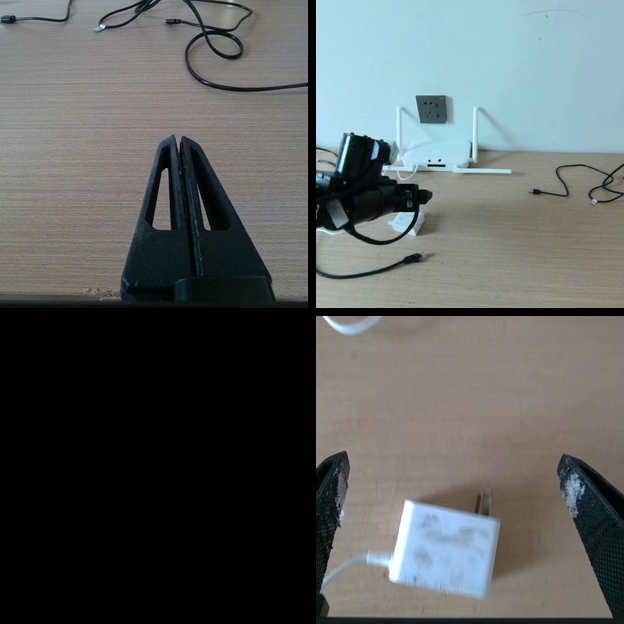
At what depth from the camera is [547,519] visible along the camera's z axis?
0.625ft

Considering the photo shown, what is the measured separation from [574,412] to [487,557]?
124 mm

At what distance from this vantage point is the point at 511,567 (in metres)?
0.179

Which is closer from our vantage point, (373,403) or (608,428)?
(373,403)

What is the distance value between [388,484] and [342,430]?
0.047m

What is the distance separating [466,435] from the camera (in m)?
0.188

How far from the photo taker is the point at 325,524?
0.269 feet

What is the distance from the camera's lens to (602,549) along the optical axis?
9.2cm

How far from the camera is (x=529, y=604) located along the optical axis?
0.584ft

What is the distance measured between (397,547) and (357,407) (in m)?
0.095

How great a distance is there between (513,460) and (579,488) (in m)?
0.089

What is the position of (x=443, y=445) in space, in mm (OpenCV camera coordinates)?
(-17, -16, 183)

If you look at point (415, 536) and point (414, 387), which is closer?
point (415, 536)

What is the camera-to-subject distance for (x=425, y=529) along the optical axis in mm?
140

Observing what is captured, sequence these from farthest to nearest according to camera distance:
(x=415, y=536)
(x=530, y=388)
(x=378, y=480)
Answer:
(x=530, y=388) → (x=378, y=480) → (x=415, y=536)

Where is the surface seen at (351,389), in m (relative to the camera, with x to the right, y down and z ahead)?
(-0.078, -0.053, 0.176)

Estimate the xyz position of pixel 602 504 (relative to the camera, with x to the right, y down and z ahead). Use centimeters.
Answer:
(4.0, 1.1, 9.2)

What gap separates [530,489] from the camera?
0.191m

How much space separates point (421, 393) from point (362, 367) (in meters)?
0.044

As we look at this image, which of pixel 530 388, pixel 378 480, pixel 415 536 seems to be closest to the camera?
pixel 415 536

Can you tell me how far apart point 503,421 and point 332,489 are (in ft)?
0.433

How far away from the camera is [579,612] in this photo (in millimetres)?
186

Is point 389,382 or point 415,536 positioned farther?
point 389,382
